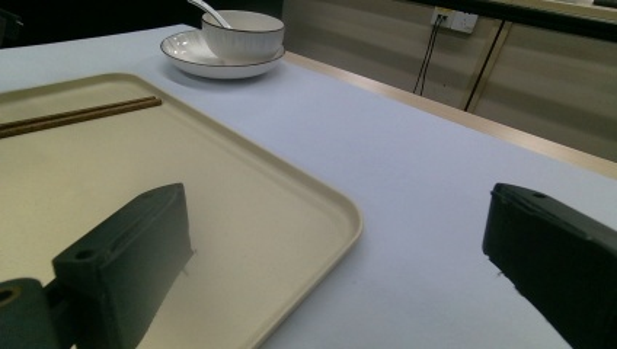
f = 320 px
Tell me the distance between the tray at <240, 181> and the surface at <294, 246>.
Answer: 8.2 cm
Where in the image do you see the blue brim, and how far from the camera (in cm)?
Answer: not in the image
